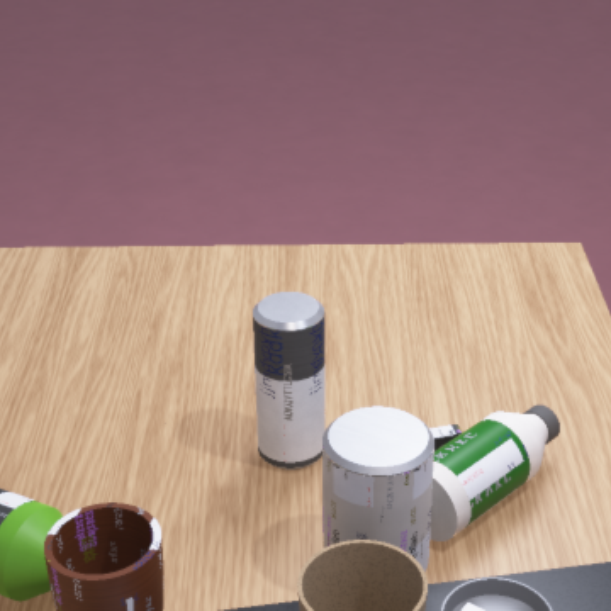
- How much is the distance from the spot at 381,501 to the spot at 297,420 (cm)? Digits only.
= 15.5
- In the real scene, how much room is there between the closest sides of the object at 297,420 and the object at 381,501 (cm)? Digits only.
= 7.9
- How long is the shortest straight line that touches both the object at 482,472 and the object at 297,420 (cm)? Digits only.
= 8.6
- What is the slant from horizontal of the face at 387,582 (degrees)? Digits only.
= 87
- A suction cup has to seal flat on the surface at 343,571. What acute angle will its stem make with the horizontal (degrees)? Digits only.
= 3
